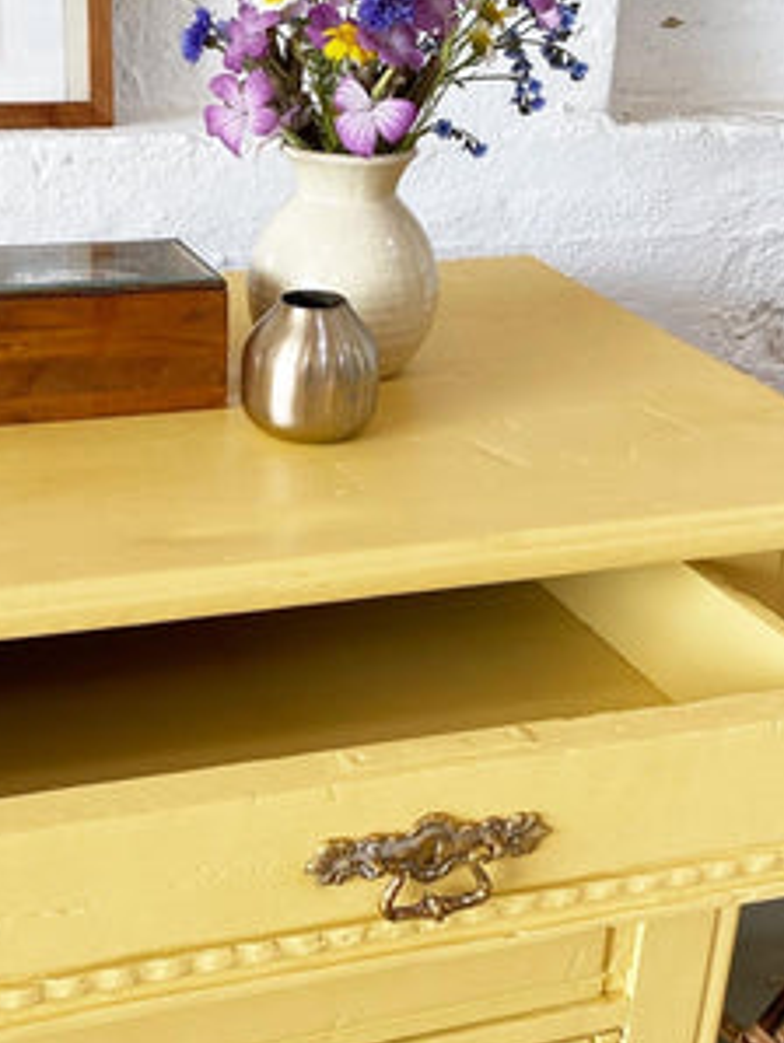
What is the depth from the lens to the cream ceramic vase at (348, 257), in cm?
129.2
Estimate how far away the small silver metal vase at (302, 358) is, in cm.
119.0
